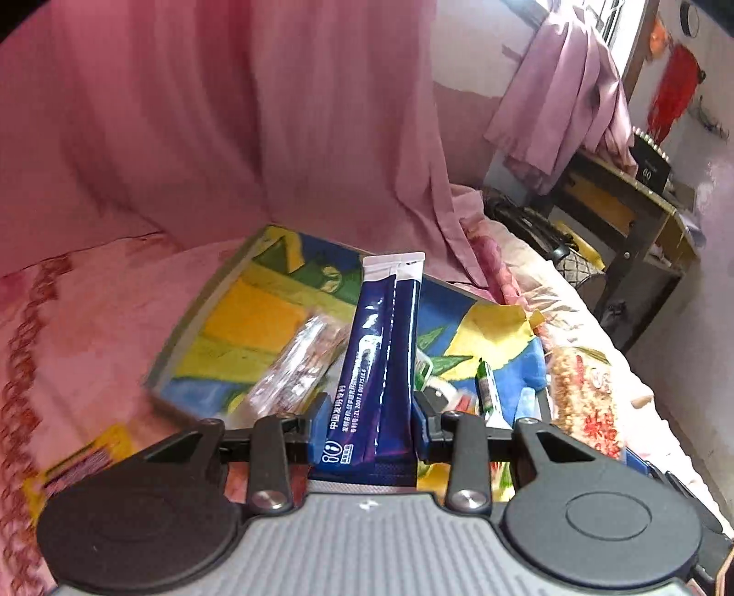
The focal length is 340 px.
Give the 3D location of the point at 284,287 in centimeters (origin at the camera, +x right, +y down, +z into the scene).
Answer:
(-9.4, -3.4, 36.5)

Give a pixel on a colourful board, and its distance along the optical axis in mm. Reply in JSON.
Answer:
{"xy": [257, 317], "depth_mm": 326}

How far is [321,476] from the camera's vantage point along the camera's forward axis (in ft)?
0.38

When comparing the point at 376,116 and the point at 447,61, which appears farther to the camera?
the point at 447,61

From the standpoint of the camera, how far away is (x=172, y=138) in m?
0.36

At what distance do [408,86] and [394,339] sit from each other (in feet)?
1.36

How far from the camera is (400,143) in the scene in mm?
474

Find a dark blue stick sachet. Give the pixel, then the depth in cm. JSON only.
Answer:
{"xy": [383, 353], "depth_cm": 16.2}

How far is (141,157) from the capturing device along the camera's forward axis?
33.8 centimetres

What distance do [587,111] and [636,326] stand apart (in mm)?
1367

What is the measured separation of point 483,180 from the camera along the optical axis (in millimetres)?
760

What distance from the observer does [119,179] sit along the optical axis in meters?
0.34

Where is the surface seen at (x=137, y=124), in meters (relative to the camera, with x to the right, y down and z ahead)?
(-0.296, -0.248, 0.305)

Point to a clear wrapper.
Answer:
[298,362]

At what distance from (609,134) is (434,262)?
0.59m

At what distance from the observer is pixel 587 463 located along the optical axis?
0.06 metres

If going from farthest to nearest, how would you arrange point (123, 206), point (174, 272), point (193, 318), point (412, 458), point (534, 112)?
point (534, 112), point (123, 206), point (174, 272), point (193, 318), point (412, 458)

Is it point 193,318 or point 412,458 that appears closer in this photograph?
point 412,458

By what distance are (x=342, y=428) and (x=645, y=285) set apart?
77.10 inches

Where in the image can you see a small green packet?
(484,385)

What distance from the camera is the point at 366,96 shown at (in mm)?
446
